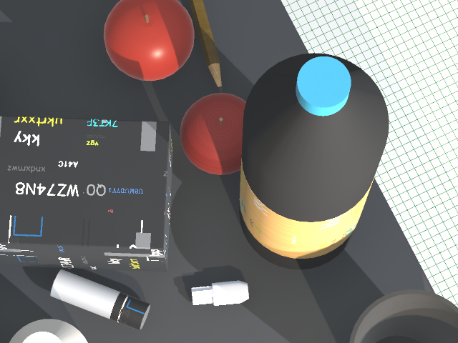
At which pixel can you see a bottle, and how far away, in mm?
[309,158], 937 mm

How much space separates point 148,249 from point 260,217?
84 millimetres

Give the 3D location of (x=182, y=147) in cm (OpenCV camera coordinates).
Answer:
(-3.4, -1.8, 117.7)

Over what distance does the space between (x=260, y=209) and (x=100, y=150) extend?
5.30 inches

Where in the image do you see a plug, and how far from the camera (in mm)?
[221,293], 1167 mm

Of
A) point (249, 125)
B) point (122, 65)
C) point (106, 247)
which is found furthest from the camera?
point (122, 65)

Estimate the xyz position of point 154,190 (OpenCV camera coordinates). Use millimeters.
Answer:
(-51, 13, 1116)

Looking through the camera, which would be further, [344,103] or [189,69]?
[189,69]

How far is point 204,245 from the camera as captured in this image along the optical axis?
118.8cm

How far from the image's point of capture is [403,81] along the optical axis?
2.124 metres

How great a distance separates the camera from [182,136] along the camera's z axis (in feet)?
3.843

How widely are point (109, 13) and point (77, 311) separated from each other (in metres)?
0.220

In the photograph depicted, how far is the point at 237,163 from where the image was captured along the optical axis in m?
1.165

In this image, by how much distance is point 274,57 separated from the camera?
122.6cm

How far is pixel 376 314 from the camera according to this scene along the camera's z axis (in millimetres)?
1096

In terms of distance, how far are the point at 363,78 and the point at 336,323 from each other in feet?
0.885

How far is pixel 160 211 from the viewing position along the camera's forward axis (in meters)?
1.112

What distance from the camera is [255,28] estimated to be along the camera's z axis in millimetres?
1231

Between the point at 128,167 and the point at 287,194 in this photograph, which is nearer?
the point at 287,194
